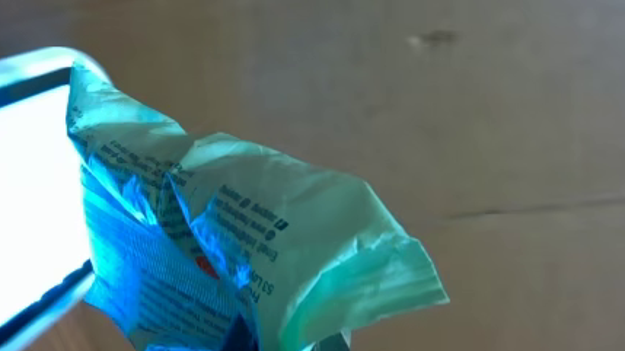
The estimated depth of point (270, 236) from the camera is 8 centimeters.
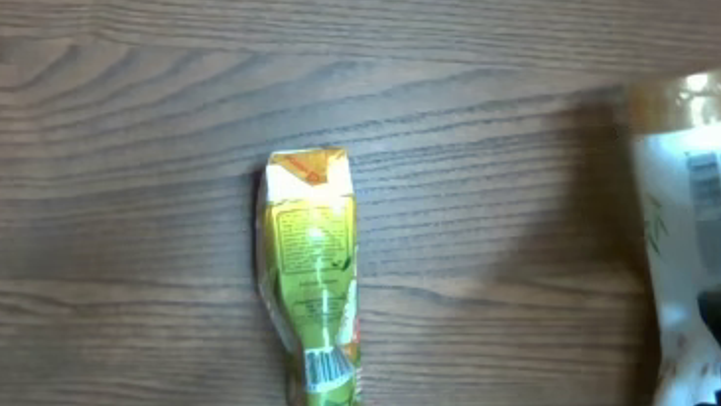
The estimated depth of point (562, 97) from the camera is 38 centimeters.
